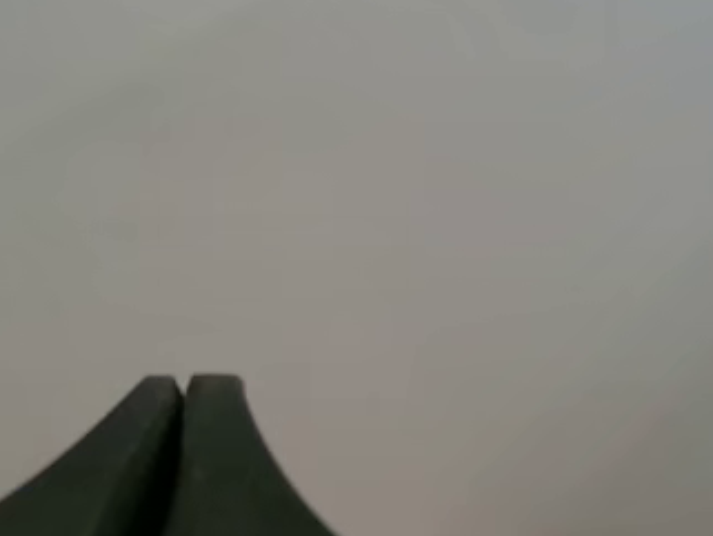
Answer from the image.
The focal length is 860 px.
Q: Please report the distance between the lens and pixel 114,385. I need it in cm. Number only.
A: 43.8
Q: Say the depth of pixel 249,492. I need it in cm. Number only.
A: 8.4
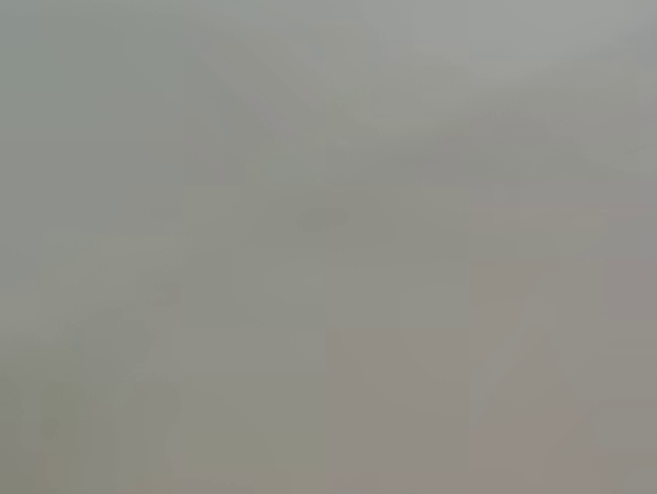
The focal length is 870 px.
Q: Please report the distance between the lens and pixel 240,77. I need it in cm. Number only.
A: 34.1
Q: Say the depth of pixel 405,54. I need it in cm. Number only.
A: 32.6
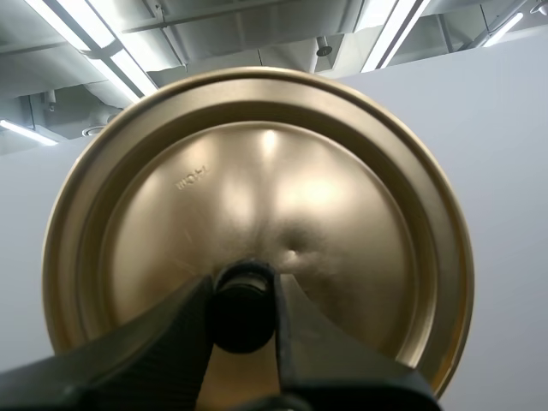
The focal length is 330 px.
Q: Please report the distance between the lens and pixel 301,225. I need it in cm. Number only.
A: 16.1
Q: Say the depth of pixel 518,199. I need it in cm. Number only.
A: 41.1
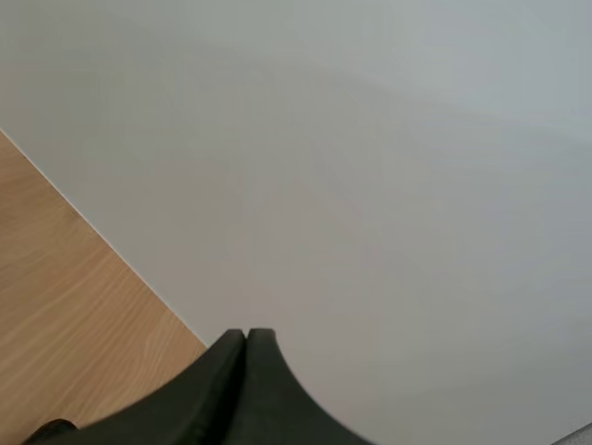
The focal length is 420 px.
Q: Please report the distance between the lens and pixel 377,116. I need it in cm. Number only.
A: 37.3
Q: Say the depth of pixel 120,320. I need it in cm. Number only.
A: 36.5
